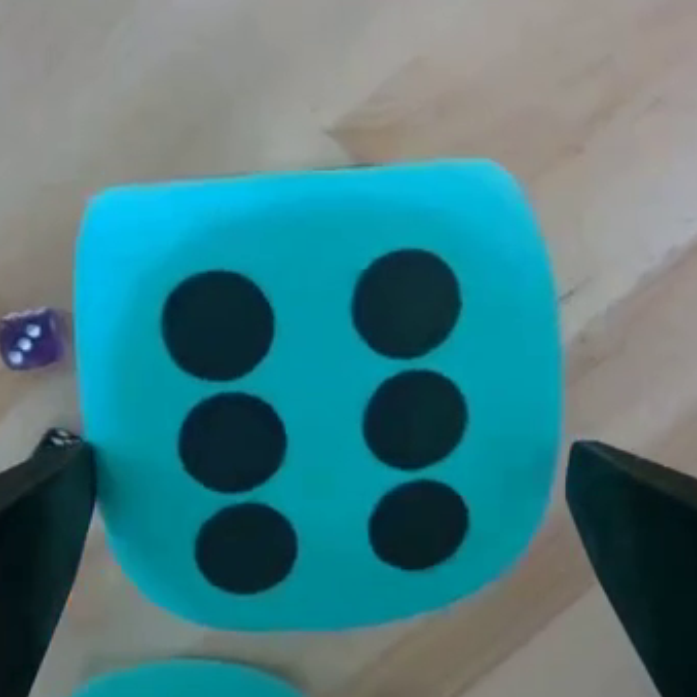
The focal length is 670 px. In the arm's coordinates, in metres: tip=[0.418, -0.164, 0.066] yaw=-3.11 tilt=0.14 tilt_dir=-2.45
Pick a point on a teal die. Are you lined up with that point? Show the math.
Teal die: at (315, 393)
Going straight down, the gripper lands at: (336, 465)
Offset right in the picture ≈ -0.003 m
Offset up in the picture ≈ 0.012 m
Picture right, in the arm's axes = (cos(yaw), sin(yaw)) = (cos(-3.11), sin(-3.11)) = (-1.000, -0.032)
Picture up, in the arm's axes = (-sin(yaw), cos(yaw)) = (0.032, -1.000)
Move = offset right · picture right + offset up · picture up = -0.003 · (-1.000, -0.032) + 0.012 · (0.032, -1.000) = (0.003, -0.012) m
New position = tip + move = (0.418, -0.164) + (0.003, -0.012) = (0.421, -0.176) m
Length of the move = √(0.003² + (-0.012)²) = 0.012 m
Lined up (within 0.02 m)? 0.012 < 0.02, so yes
